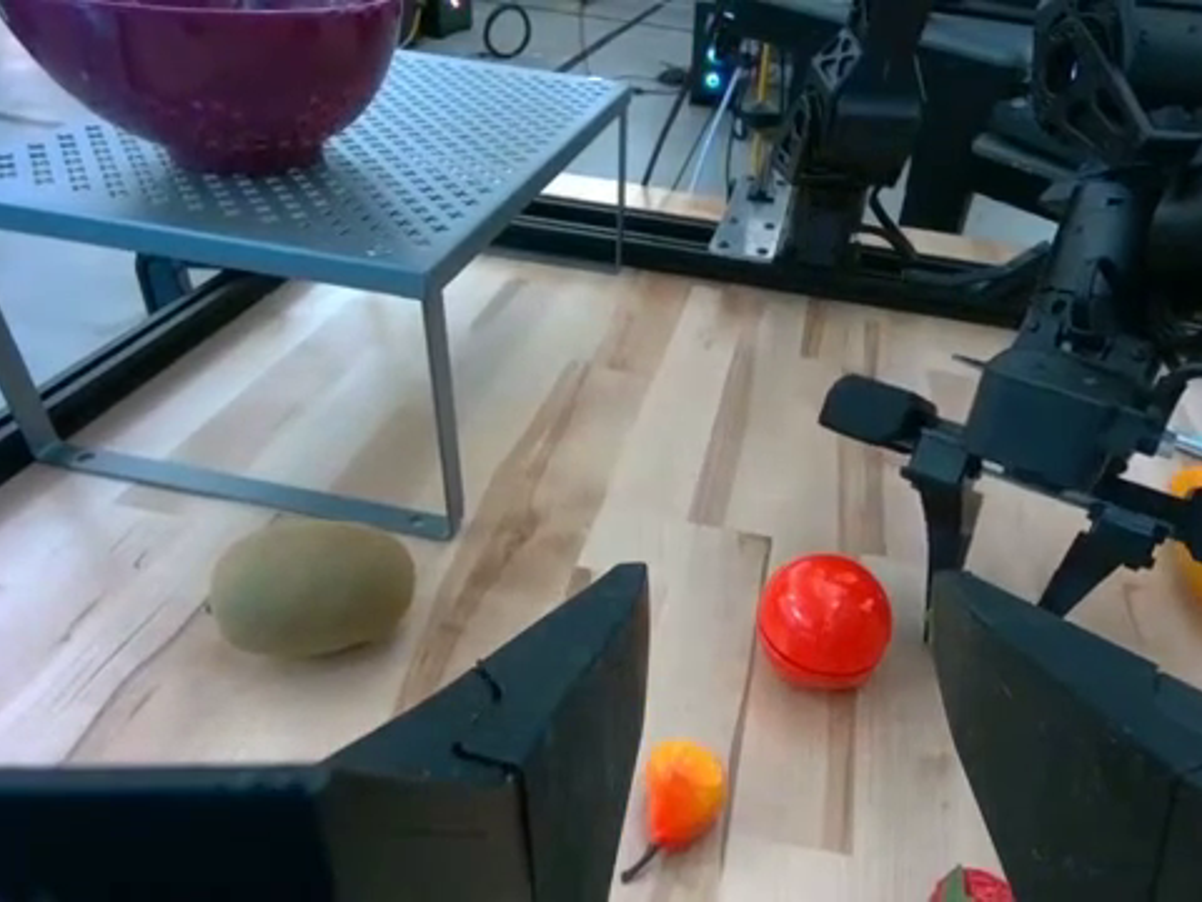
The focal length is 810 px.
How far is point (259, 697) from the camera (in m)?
0.303
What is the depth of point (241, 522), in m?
0.373
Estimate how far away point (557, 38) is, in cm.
430.0
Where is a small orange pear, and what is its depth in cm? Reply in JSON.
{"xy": [682, 787], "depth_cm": 26.6}
